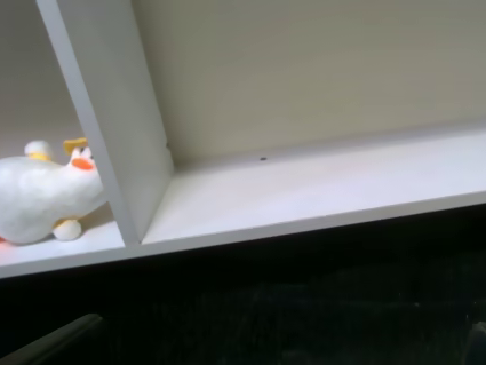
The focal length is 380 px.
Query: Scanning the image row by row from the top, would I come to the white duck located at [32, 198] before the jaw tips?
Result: Yes
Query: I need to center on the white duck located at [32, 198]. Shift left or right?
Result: Left
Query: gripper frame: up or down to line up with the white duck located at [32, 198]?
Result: Down
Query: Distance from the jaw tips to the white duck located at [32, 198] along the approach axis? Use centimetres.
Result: Around 20.2 centimetres
